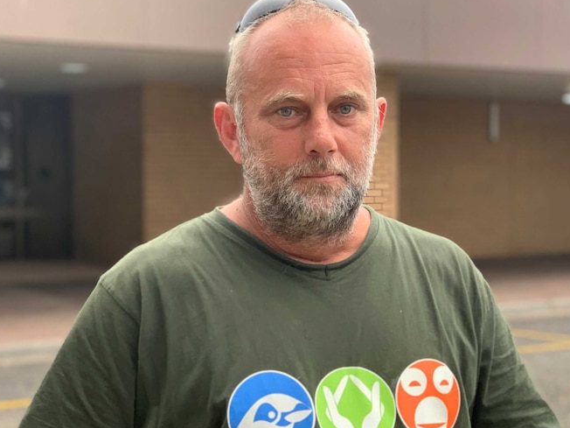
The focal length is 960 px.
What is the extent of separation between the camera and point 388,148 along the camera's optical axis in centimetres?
1194

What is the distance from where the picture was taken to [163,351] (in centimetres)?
167

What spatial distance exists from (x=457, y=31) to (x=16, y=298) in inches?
263

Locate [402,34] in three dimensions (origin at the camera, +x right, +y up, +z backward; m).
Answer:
(1.40, 2.13, -11.44)

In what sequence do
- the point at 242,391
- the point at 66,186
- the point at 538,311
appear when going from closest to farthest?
the point at 242,391 → the point at 538,311 → the point at 66,186

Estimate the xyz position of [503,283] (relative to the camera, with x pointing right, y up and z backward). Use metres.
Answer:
(3.30, -1.04, -14.41)

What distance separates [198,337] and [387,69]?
35.4ft

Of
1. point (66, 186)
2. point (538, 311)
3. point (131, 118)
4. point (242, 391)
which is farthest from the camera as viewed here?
point (66, 186)

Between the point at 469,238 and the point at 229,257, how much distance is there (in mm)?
16690

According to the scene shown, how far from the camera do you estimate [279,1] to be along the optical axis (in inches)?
69.4

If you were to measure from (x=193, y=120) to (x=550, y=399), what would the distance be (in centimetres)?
837

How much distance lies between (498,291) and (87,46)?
666 centimetres

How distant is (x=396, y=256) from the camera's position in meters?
1.84

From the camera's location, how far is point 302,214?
173 cm

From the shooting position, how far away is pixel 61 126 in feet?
58.9

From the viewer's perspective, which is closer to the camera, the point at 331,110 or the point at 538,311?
the point at 331,110

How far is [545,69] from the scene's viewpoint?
41.4ft

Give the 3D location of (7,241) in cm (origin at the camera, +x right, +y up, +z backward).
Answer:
(-518, -51, -1808)

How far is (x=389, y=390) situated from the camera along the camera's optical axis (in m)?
1.71

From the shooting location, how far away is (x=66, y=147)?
1798 centimetres

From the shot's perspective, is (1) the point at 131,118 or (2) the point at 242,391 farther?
(1) the point at 131,118

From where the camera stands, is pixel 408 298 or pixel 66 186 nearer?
pixel 408 298

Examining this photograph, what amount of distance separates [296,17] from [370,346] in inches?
23.7
